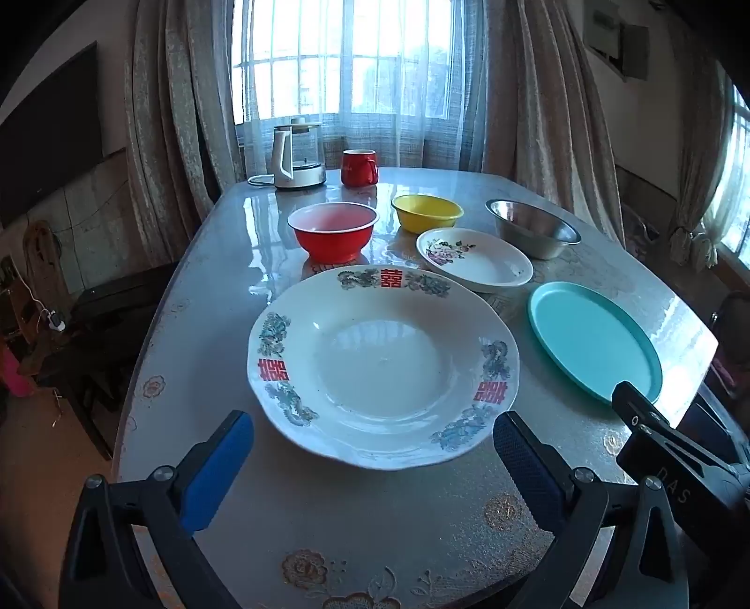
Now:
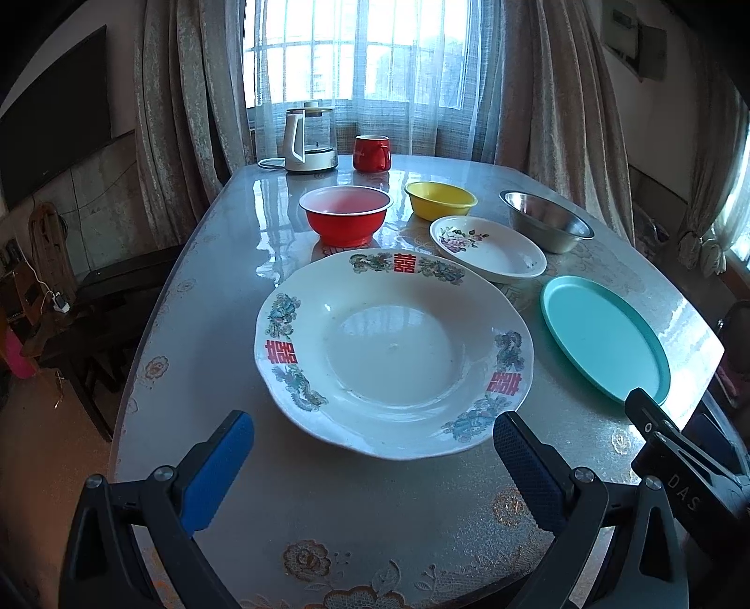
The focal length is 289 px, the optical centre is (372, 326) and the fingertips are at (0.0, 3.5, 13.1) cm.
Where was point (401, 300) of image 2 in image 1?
[389, 315]
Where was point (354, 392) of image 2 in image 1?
[344, 406]
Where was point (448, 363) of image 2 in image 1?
[436, 374]
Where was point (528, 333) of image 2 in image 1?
[513, 342]
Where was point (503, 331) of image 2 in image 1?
[489, 341]
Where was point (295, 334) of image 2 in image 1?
[286, 352]
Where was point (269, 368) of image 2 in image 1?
[262, 386]
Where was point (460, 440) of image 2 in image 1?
[447, 449]
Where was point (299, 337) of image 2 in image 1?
[289, 354]
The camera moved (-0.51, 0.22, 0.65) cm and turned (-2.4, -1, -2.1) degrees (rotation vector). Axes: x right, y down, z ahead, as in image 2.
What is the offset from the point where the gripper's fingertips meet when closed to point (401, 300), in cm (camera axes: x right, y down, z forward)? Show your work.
Match in image 1: (389, 315)
Lens distortion: small
Without the rotation = (389, 315) rotated by (2.4, 1, 2.1) degrees = (395, 304)
Shift in x = 395 − 401 = -6 px, too small to triangulate
Depth ≈ 25.6 cm
Right of the camera = (x − centre x) × depth ÷ focal length = (401 − 372) × 25.6 ÷ 289 = 2.6 cm
Down from the camera = (y − centre y) × depth ÷ focal length = (300 − 326) × 25.6 ÷ 289 = -2.3 cm
From the fingertips = (right, down, depth) − fingertips = (2.6, -2.3, 25.6) − (0.0, 3.5, 13.1) = (2.6, -5.8, 12.5) cm
Between the fingers? no
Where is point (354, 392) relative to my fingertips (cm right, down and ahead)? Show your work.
Match in image 1: (344, 406)
Lens distortion: small
Without the rotation = (344, 406) rotated by (2.4, 1, 2.1) degrees = (347, 392)
Shift in x = 347 − 354 = -7 px, too small to triangulate
Depth ≈ 18.9 cm
Right of the camera = (x − centre x) × depth ÷ focal length = (354 − 372) × 18.9 ÷ 289 = -1.2 cm
Down from the camera = (y − centre y) × depth ÷ focal length = (392 − 326) × 18.9 ÷ 289 = 4.3 cm
From the fingertips = (right, down, depth) − fingertips = (-1.2, 4.3, 18.9) − (0.0, 3.5, 13.1) = (-1.2, 0.8, 5.8) cm
Between the fingers? no
